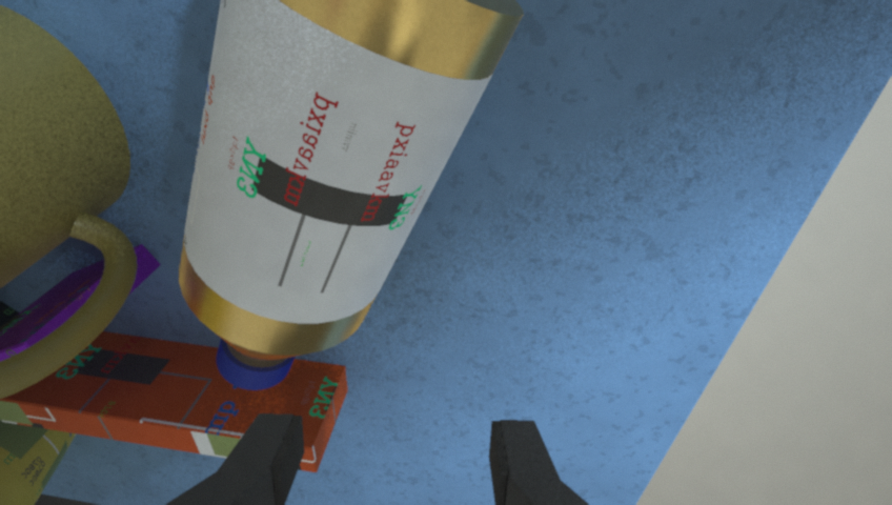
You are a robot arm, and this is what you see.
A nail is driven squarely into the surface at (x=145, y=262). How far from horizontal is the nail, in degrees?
Around 0°.
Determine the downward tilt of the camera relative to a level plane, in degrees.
Around 54°.
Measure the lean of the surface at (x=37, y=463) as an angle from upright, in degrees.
Around 10°.
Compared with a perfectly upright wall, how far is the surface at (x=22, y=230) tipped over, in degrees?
Around 1°.
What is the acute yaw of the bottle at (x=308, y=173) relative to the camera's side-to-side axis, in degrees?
Around 65°.
